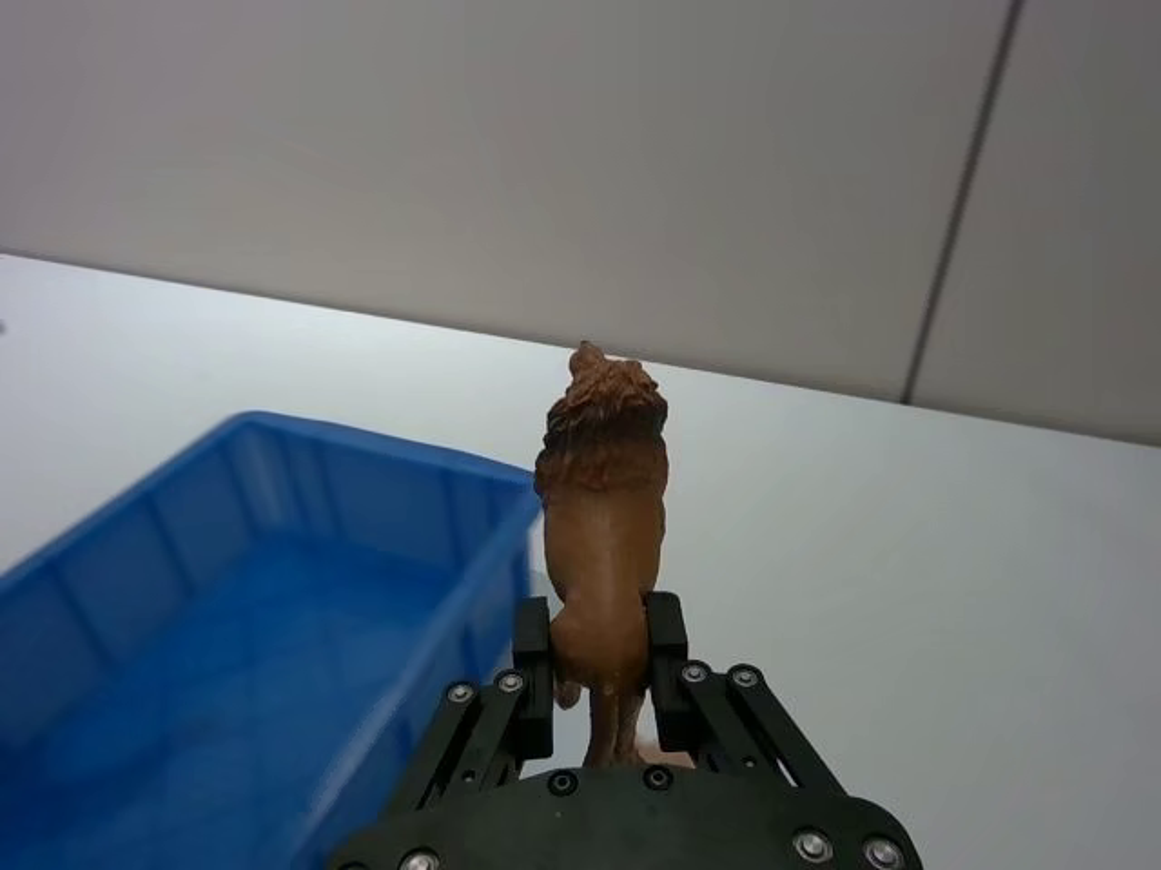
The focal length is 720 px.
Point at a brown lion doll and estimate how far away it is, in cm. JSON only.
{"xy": [604, 492], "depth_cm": 16.6}
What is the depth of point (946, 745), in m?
0.287
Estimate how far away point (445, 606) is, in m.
0.261
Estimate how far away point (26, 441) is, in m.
0.478
